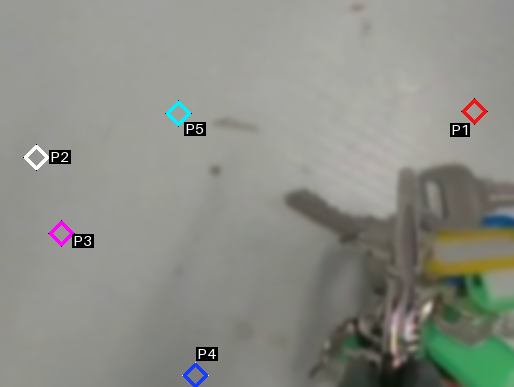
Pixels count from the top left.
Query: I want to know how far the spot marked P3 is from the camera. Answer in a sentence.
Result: The z-distance from the camera to the spot marked P3 is 0.271 m.
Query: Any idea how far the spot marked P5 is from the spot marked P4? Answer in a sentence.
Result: The vector from the spot marked P5 to the spot marked P4 has a length of 0.087 m.
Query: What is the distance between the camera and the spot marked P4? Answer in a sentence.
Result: Measured from the camera, the spot marked P4 is 0.265 m away.
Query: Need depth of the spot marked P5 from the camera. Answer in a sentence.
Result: The scene depth at the spot marked P5 is 0.272 m.
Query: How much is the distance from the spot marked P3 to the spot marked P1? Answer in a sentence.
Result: A straight line from the spot marked P3 to the spot marked P1 would be 0.144 m long.
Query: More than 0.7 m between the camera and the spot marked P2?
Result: No
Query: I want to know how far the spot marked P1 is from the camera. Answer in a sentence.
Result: The camera sees the spot marked P1 at a depth of 0.266 m.
